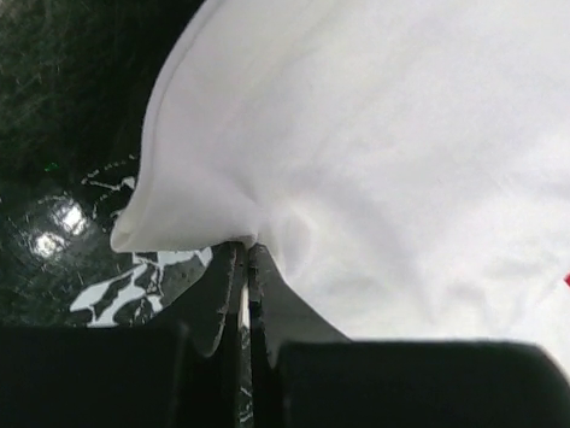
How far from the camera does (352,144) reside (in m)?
0.164

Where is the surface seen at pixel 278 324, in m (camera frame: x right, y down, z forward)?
(-0.001, 0.019, 0.084)

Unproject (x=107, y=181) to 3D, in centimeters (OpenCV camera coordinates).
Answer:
(-5.6, -1.0, 14.3)

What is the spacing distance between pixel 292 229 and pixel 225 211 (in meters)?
0.028

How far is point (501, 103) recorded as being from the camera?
0.178 meters

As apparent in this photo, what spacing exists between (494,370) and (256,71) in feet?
0.409

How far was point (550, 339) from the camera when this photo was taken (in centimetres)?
24.7

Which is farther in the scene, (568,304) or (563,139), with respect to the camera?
(568,304)

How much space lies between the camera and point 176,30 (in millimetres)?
131

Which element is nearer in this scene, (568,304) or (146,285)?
(146,285)

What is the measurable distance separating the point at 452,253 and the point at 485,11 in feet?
0.310

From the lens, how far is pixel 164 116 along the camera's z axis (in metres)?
0.140

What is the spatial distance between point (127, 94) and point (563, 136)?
16.8 cm

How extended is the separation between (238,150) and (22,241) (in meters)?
0.074

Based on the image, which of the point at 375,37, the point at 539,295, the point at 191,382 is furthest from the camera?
the point at 539,295

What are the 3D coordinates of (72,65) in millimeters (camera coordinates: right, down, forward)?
(-59, -41, 125)

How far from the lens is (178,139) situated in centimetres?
14.4

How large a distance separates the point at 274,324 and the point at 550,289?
19.6 centimetres

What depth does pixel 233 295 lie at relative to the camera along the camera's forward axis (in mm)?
100

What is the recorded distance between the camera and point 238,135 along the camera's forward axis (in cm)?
15.0

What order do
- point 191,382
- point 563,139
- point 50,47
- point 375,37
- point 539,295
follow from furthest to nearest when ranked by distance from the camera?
point 539,295
point 563,139
point 375,37
point 50,47
point 191,382

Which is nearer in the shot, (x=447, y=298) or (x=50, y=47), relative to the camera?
(x=50, y=47)

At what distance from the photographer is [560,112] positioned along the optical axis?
0.188m
